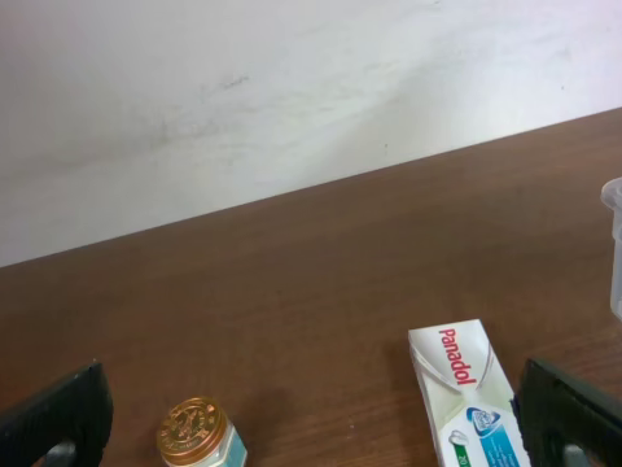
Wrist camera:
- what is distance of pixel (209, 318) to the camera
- I'd estimate 16.4 in.
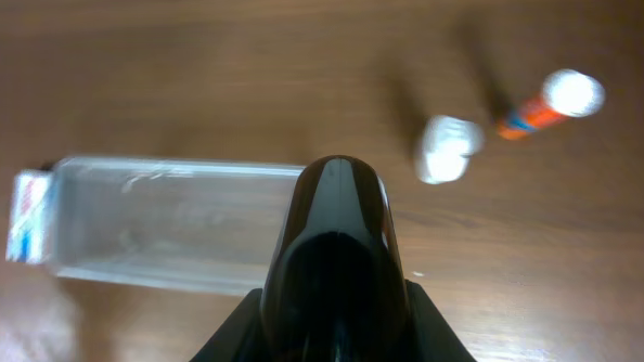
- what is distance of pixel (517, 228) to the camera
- I'd estimate 16.4 in.
